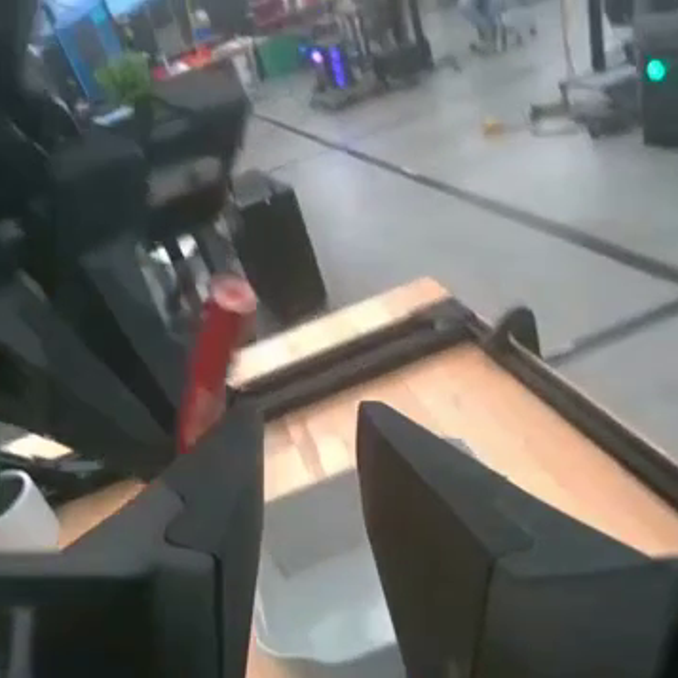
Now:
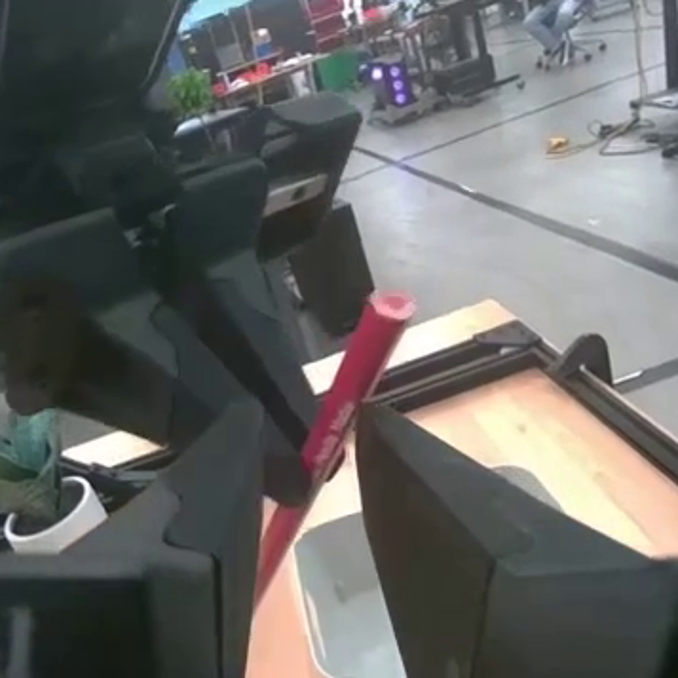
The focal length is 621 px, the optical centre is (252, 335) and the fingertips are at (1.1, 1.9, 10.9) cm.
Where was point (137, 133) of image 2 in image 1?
[4, 121]
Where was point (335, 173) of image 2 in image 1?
[229, 158]
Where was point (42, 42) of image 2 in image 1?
out of view
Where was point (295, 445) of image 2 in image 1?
[167, 431]
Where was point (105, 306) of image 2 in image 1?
out of view
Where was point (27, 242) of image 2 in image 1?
out of view
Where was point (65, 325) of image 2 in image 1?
out of view
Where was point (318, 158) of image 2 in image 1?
[212, 143]
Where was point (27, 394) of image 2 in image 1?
out of view
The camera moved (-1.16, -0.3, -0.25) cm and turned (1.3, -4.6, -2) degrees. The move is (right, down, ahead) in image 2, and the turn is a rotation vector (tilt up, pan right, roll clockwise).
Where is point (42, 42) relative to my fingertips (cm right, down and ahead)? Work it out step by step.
Match in image 1: out of view, so can't triangulate
Estimated depth ≈ 13.6 cm
Right of the camera = (x − centre x) × depth ÷ focal length = (42 − 252) × 13.6 ÷ 621 = -4.6 cm
Down from the camera = (y − centre y) × depth ÷ focal length = (42 − 335) × 13.6 ÷ 621 = -6.4 cm
Offset = (right, down, depth) − fingertips = (-4.6, -6.4, 13.6) − (1.1, 1.9, 10.9) = (-5.7, -8.3, 2.7) cm
Between the fingers? no
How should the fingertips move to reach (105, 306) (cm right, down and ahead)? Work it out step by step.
Match in image 1: out of view, so can't triangulate
Estimated depth ≈ 14.3 cm
Right of the camera = (x − centre x) × depth ÷ focal length = (105 − 252) × 14.3 ÷ 621 = -3.4 cm
Down from the camera = (y − centre y) × depth ÷ focal length = (306 − 335) × 14.3 ÷ 621 = -0.7 cm
Offset = (right, down, depth) − fingertips = (-3.4, -0.7, 14.3) − (1.1, 1.9, 10.9) = (-4.5, -2.6, 3.4) cm
Between the fingers? no
